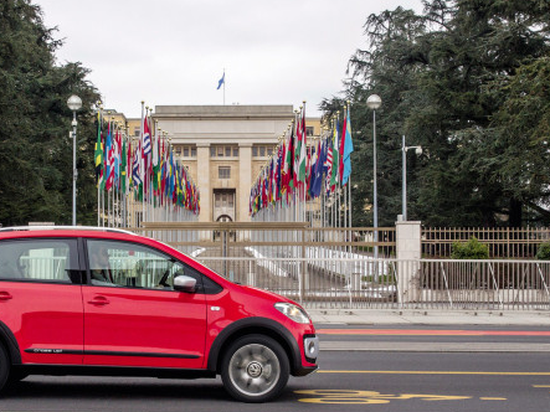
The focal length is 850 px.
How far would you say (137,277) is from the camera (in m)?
9.10

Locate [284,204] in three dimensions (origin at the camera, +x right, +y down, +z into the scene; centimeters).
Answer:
(63, -12, 5400)

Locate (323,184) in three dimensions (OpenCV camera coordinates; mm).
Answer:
(1963, -885, 34563)

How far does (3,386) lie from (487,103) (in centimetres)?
3952

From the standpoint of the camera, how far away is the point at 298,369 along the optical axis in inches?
352

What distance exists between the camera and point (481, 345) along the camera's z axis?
50.1 ft

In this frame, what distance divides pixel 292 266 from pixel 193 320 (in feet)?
48.7

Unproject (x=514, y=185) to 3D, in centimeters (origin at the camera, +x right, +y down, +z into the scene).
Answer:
(1141, -98, 4072)

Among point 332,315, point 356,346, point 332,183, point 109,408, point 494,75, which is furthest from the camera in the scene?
point 494,75

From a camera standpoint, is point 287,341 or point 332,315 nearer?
point 287,341

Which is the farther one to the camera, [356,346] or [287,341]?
[356,346]

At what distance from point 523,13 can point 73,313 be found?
35.7 meters

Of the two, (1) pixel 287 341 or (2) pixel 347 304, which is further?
(2) pixel 347 304

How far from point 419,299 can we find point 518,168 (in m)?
16.0

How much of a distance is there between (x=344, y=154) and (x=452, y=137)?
13.5 meters

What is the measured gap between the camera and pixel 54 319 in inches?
349

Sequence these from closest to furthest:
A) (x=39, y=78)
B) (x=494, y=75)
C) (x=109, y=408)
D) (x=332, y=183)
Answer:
(x=109, y=408) → (x=332, y=183) → (x=494, y=75) → (x=39, y=78)

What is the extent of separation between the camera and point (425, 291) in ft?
77.4

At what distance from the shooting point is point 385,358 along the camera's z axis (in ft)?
43.3

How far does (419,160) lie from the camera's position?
56.3 metres

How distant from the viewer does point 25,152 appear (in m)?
44.1

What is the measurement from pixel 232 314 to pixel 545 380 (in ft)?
15.3

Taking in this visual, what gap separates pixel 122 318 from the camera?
8.85 m
